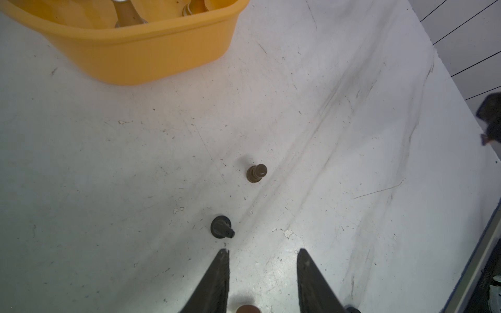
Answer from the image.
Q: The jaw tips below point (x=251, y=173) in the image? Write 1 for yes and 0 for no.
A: 1
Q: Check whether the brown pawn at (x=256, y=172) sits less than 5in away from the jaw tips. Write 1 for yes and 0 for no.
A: 1
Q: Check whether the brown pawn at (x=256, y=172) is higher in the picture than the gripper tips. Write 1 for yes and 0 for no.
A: 1
